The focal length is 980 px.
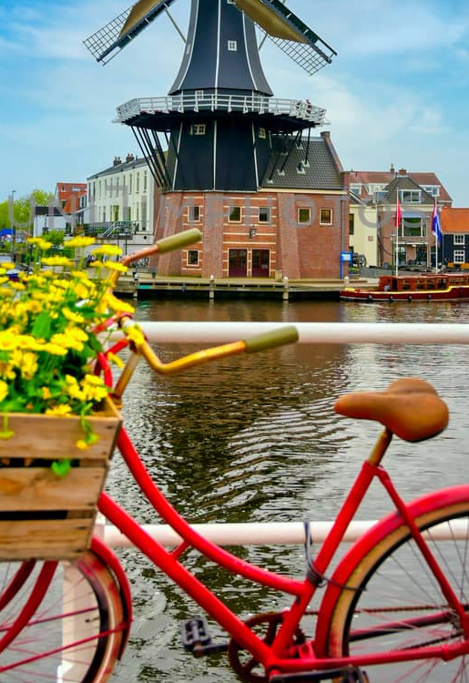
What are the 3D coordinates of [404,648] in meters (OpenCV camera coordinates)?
(0.41, 0.73, 2.48)

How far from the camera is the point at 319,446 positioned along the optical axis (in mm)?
15066

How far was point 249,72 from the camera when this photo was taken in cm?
4171

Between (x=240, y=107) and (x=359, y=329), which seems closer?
(x=359, y=329)

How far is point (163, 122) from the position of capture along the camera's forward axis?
43.5 metres

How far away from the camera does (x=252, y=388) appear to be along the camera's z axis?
65.9ft

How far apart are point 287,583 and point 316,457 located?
11979 mm

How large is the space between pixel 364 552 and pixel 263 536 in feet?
1.22

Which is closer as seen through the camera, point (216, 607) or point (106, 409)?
point (106, 409)

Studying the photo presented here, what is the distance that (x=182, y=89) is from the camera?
4175cm

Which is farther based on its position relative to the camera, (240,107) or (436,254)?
(436,254)

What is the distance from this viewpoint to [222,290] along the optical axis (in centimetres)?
4466

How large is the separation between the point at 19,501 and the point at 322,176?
46.6 meters

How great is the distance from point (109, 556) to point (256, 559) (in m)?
7.91

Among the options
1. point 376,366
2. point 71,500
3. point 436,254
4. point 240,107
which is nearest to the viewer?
point 71,500

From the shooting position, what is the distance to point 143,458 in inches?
561

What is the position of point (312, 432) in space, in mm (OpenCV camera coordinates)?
(1250, 1416, 16050)

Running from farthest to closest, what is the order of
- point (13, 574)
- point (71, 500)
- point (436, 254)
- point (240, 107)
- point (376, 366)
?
point (436, 254) → point (240, 107) → point (376, 366) → point (13, 574) → point (71, 500)

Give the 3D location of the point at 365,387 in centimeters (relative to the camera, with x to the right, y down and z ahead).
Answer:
(270, 91, 2056)

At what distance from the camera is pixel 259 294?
44975 mm

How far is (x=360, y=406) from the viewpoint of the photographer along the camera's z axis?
7.65 ft

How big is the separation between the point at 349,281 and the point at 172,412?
32172 mm

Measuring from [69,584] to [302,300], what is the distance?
43.0 metres
